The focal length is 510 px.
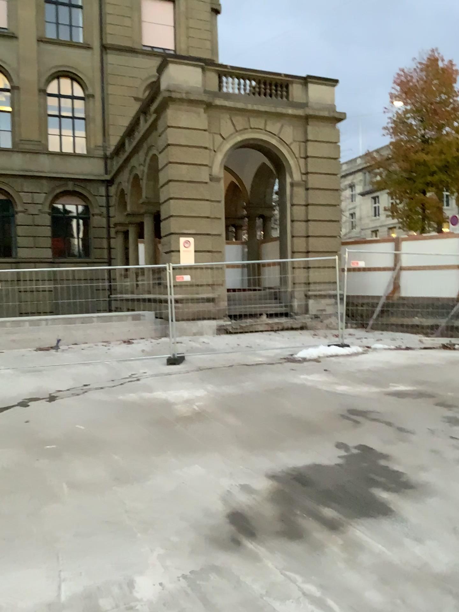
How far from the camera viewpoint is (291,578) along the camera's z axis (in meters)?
2.60

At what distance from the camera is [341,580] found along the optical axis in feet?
8.39

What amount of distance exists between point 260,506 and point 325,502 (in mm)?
441

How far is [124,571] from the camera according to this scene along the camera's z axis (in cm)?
272

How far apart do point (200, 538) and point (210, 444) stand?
173 cm

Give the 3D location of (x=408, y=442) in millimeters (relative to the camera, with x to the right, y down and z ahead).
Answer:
(1628, 1291, 4590)

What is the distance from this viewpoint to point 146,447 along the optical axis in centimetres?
477

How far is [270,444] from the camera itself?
15.4 ft

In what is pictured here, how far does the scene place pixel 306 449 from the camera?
4539mm

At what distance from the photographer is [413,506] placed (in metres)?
3.33

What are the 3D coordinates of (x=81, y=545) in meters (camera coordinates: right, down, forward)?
(-0.88, 1.46, 3.02)

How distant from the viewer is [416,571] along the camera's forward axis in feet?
8.57

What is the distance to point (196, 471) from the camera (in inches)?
163

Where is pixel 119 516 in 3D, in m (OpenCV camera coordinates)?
(-0.72, 1.44, 3.38)
